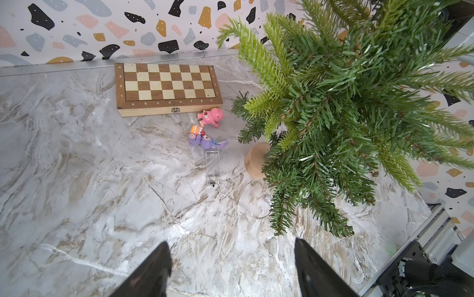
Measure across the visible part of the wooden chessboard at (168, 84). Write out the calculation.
Physical size ≈ 12.2 cm
Edges: (167, 64), (170, 113)
Size in the image = √((170 − 167)² + (113 − 64)²) = 49 px
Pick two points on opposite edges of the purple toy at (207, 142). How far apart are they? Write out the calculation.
Physical size ≈ 8.2 cm
Edges: (188, 138), (224, 147)
Size in the image = √((224 − 188)² + (147 − 138)²) = 37 px
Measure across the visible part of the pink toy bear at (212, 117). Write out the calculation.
Physical size ≈ 6.4 cm
Edges: (199, 121), (224, 115)
Size in the image = √((224 − 199)² + (121 − 115)²) = 26 px
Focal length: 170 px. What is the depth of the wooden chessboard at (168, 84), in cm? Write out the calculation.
Depth = focal length × physical size ÷ size in the image = 170 × 12.2 ÷ 49 = 42.3 cm
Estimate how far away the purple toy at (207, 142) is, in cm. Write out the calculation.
Depth = focal length × physical size ÷ size in the image = 170 × 8.2 ÷ 37 = 37.7 cm
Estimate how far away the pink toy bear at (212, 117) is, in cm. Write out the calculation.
Depth = focal length × physical size ÷ size in the image = 170 × 6.4 ÷ 26 = 41.8 cm
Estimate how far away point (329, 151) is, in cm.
20.9
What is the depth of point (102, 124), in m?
0.364
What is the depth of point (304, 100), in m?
0.167
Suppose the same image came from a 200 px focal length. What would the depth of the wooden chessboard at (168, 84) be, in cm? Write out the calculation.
Depth = focal length × physical size ÷ size in the image = 200 × 12.2 ÷ 49 = 49.8 cm
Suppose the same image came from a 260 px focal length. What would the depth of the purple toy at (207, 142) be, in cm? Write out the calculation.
Depth = focal length × physical size ÷ size in the image = 260 × 8.2 ÷ 37 = 57.6 cm
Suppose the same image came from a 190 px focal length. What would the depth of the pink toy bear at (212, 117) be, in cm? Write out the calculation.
Depth = focal length × physical size ÷ size in the image = 190 × 6.4 ÷ 26 = 46.8 cm
